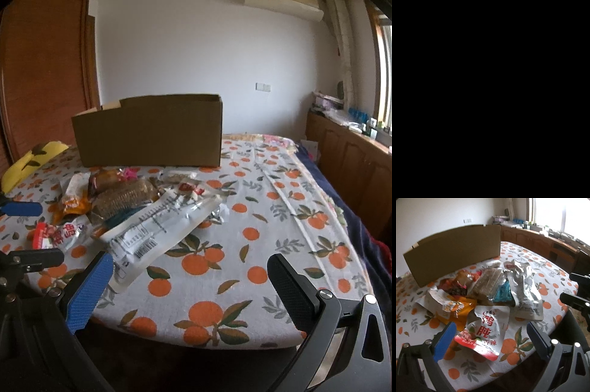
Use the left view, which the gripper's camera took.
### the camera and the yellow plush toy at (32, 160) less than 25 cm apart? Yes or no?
No

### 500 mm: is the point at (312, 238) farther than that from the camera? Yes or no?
No

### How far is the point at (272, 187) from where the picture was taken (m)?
0.290

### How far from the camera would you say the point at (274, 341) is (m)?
0.104

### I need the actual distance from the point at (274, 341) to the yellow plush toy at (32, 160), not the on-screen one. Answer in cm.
90.5

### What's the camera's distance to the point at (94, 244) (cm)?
18.9

